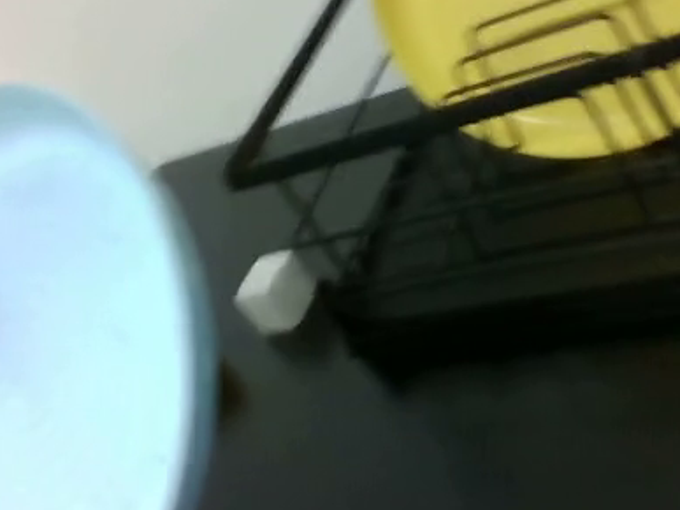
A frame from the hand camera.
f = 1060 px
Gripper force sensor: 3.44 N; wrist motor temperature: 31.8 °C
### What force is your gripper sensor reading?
3.44 N

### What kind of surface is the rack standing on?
It stands on a dark, flat surface with a pale wall behind it.

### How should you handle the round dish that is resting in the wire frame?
Grip it by its rim and lift it gently clear of the wires.

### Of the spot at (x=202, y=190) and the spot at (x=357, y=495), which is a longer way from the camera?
the spot at (x=202, y=190)

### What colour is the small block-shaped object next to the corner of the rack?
It is white.

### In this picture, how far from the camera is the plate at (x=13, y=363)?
13.3 in

